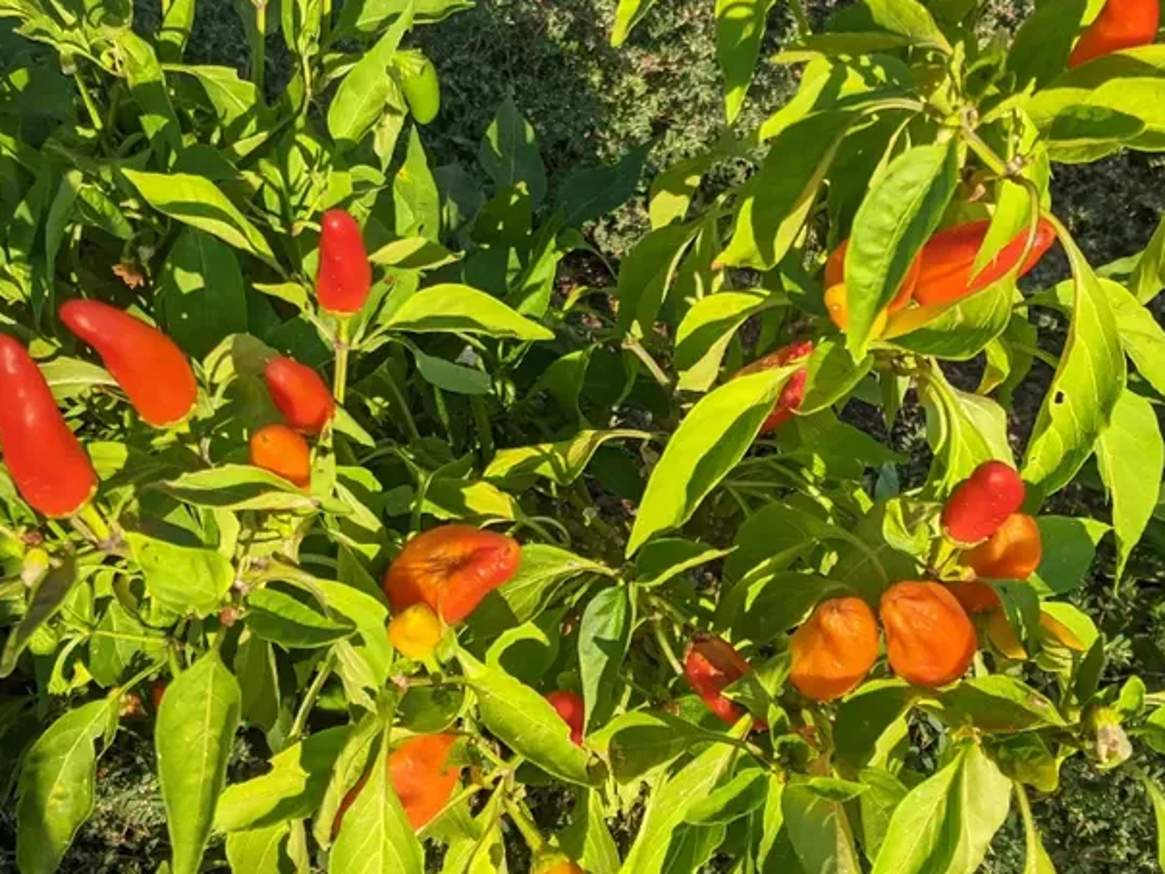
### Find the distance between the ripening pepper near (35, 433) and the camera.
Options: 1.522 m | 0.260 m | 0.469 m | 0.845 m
0.469 m

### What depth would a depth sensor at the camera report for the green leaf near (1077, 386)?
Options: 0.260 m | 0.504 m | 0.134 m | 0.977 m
0.504 m

